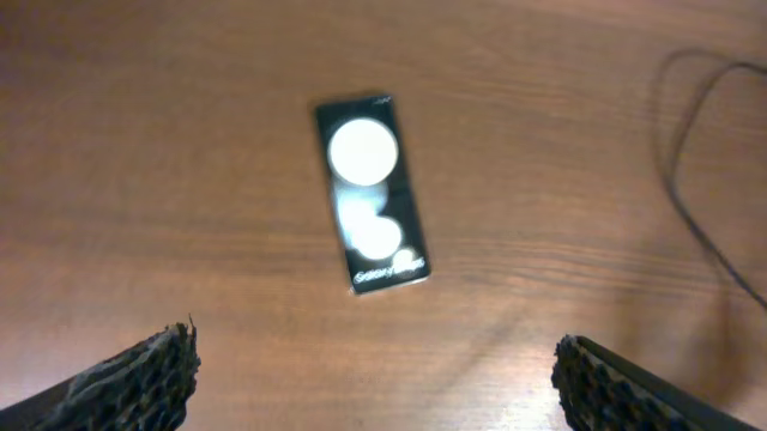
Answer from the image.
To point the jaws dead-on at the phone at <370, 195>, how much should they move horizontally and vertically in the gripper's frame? Left by 1.1cm, down by 5.9cm.
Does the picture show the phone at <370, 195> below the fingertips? No.
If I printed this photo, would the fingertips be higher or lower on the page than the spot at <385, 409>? Higher.
